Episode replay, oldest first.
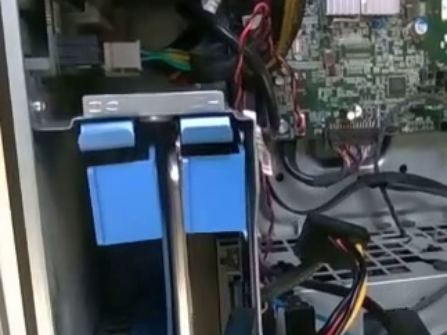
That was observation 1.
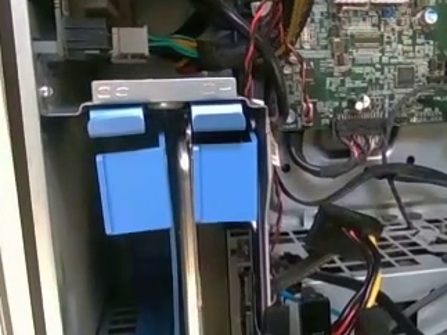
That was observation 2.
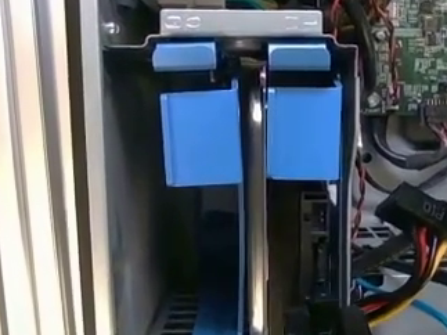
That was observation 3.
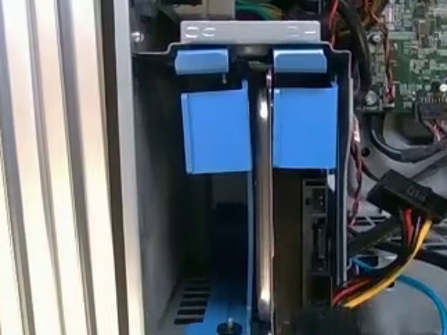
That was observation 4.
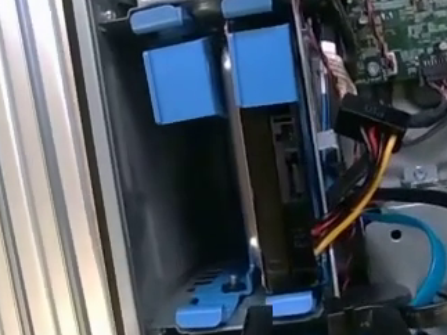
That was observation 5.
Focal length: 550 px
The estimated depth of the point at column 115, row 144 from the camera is 20.2 centimeters.
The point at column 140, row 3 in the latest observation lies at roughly 19.7 centimeters from the camera.
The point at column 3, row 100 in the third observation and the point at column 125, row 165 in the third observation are 17.5 centimeters apart.
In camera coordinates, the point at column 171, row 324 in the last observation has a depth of 20.0 centimeters.
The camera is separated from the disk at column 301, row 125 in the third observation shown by 15.4 centimeters.
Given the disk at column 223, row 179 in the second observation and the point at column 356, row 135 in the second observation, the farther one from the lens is the point at column 356, row 135 in the second observation.
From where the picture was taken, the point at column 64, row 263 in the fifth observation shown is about 38.5 centimeters away.
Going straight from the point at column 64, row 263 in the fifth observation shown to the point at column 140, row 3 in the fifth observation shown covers 23.8 centimeters.
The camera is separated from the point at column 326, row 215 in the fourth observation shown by 18.6 centimeters.
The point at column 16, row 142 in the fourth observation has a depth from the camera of 35.1 centimeters.
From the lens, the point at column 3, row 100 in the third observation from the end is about 32.1 centimeters away.
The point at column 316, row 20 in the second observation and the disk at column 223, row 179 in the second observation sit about 16.5 centimeters from each other.
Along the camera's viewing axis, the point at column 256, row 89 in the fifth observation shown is 19.0 centimeters out.
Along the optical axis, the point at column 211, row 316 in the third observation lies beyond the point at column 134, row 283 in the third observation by 3.6 centimeters.
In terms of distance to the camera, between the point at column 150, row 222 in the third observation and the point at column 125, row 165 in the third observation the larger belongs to the point at column 150, row 222 in the third observation.
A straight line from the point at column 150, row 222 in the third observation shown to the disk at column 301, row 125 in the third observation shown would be 9.1 centimeters long.
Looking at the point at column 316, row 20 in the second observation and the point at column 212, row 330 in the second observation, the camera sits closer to the point at column 212, row 330 in the second observation.
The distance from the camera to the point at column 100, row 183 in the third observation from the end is 14.8 centimeters.
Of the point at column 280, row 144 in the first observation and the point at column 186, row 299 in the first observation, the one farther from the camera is the point at column 280, row 144 in the first observation.
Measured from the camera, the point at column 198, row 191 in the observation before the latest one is 32.3 centimeters away.
